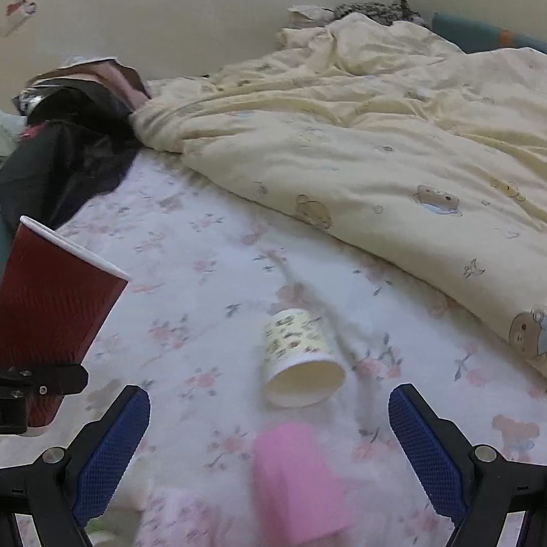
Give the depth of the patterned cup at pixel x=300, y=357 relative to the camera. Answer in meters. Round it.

0.25 meters.

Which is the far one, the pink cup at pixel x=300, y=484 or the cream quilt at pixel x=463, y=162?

The cream quilt.

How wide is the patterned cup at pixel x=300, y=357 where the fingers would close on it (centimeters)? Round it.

7 centimeters.

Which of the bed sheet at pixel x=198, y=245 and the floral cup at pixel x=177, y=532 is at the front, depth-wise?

The floral cup.

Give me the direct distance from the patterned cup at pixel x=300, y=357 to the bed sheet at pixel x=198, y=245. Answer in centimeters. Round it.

27 centimeters.

